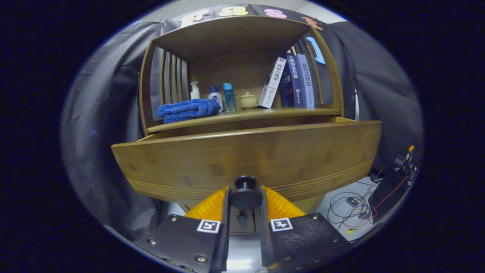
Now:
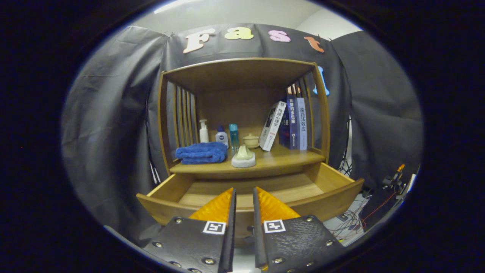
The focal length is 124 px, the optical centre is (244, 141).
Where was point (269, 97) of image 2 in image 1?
[267, 60]
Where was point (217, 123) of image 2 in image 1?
[211, 87]
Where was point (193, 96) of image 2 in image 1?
[185, 63]
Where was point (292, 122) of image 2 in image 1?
[295, 77]
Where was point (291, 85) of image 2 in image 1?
[290, 48]
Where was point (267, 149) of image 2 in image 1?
[267, 106]
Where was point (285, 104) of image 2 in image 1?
[284, 60]
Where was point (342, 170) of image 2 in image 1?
hidden
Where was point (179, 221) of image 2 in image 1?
on the gripper
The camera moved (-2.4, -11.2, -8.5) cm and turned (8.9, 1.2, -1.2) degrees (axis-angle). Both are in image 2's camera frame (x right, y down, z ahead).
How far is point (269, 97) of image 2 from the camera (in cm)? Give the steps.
Match in image 1: (267, 60)
Lens distortion: too large to triangulate
Depth: about 66.9 cm
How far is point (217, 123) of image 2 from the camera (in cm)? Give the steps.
Match in image 1: (211, 87)
Lens distortion: too large to triangulate
Depth: about 68.9 cm
